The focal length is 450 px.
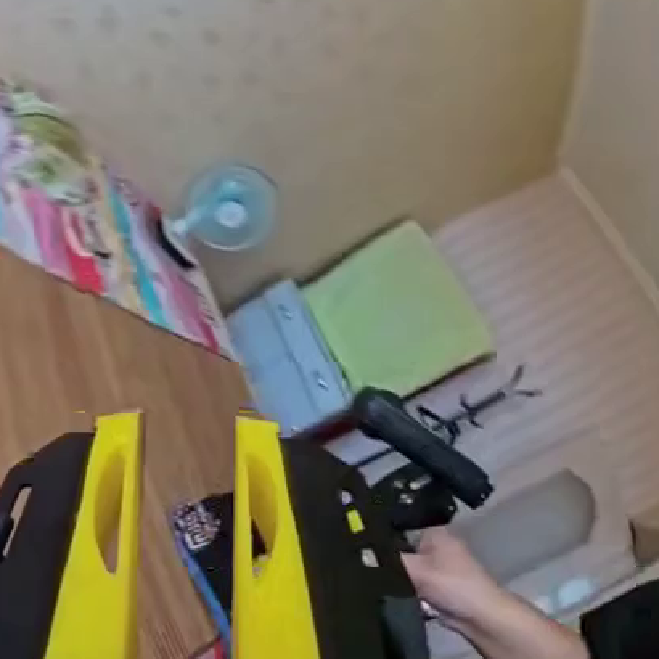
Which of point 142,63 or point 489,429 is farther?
point 489,429

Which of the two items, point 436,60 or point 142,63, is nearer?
point 142,63

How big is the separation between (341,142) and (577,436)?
213.1cm

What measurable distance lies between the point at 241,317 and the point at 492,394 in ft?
5.30

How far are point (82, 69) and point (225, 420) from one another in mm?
1229

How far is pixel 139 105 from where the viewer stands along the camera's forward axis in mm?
1451

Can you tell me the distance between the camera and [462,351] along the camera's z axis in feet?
8.85

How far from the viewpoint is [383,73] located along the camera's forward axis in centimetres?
188.7

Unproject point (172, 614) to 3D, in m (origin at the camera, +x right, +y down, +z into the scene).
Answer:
(-0.252, 0.492, 0.646)

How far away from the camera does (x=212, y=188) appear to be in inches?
67.28

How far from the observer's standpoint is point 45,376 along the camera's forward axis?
69.6cm

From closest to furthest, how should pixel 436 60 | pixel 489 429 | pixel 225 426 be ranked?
pixel 225 426 → pixel 436 60 → pixel 489 429

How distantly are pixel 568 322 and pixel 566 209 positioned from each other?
79.9 centimetres

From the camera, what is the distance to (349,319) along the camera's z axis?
282.2 cm

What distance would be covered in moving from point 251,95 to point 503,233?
6.589 feet

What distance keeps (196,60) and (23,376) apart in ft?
4.25

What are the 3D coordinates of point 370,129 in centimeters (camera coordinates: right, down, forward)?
(23.3, -95.4, 214.4)

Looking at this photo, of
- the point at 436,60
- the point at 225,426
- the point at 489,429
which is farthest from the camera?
the point at 489,429

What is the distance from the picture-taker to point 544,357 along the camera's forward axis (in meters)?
2.80

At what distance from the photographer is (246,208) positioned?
5.846 ft

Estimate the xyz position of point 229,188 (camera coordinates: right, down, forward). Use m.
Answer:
(-0.363, -0.555, 1.725)

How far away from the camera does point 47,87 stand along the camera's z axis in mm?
1184
